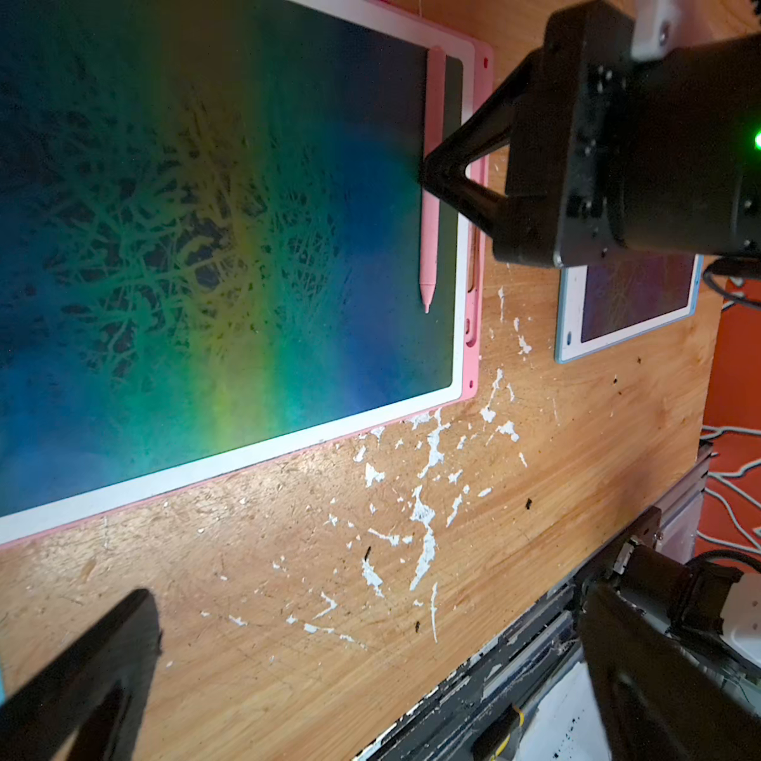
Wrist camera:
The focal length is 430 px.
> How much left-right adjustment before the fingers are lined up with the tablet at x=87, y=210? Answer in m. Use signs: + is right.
-0.093
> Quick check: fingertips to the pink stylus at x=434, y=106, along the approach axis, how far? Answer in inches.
7.4
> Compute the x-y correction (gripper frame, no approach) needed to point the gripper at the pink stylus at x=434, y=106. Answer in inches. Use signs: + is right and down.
(+1.3, -4.0)
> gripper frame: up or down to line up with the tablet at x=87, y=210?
up
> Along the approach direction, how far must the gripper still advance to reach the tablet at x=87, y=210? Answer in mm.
86
